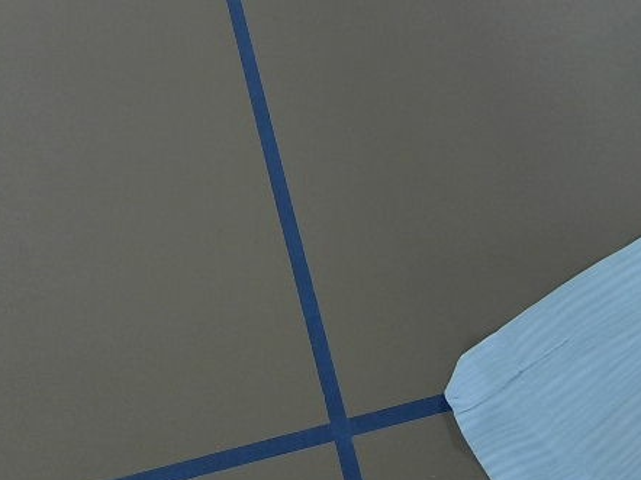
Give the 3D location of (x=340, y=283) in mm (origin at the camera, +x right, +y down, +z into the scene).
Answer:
(12, 27, 418)

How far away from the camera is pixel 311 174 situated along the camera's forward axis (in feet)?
1.441

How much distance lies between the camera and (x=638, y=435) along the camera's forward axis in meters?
0.380

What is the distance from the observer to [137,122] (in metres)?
0.459

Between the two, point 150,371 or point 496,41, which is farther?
point 496,41

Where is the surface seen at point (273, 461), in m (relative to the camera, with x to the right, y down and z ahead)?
(-0.027, 0.127, 0.393)

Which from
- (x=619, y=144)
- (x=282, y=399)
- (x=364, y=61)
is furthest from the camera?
(x=364, y=61)

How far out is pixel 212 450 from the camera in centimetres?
39.7

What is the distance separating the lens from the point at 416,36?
46.1 cm

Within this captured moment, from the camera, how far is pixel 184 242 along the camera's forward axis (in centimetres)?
43.2

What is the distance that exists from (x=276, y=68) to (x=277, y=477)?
264 mm

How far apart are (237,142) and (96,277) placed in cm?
12.6

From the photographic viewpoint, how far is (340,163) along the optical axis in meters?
0.440

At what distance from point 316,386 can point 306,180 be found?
0.428 feet

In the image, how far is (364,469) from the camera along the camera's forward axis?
0.388 m

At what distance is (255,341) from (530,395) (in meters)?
0.162

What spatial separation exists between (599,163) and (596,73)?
64 millimetres

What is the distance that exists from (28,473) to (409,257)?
0.261 meters

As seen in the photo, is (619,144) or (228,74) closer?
(619,144)

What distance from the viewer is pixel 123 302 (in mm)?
425

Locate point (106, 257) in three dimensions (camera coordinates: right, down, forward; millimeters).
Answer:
(-138, 11, 434)

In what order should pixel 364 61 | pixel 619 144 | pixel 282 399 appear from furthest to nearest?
pixel 364 61 → pixel 619 144 → pixel 282 399

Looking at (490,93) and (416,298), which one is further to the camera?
(490,93)
